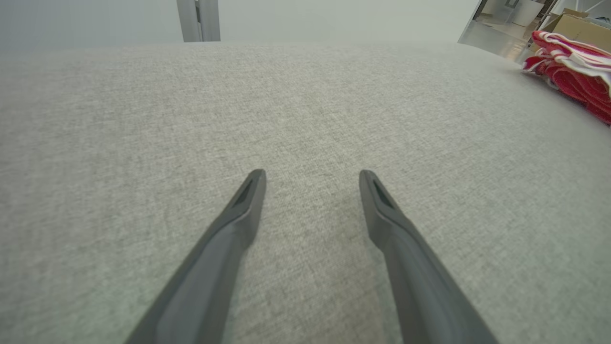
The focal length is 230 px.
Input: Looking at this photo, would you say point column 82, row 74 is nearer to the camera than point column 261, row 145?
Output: no
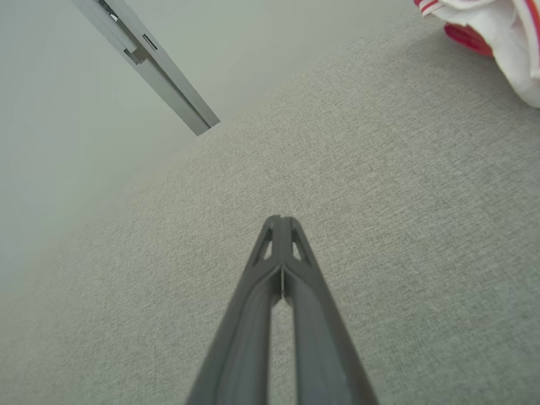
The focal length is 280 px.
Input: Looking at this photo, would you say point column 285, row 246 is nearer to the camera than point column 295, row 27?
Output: yes
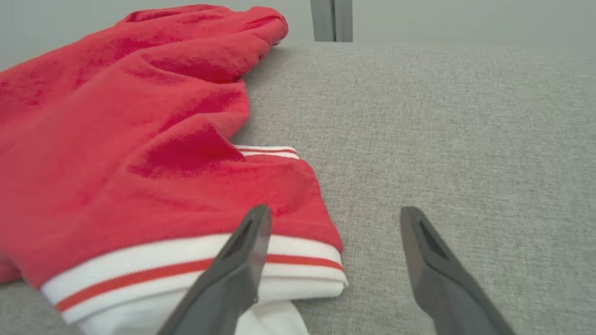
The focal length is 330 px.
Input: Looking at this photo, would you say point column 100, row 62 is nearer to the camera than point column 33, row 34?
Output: yes
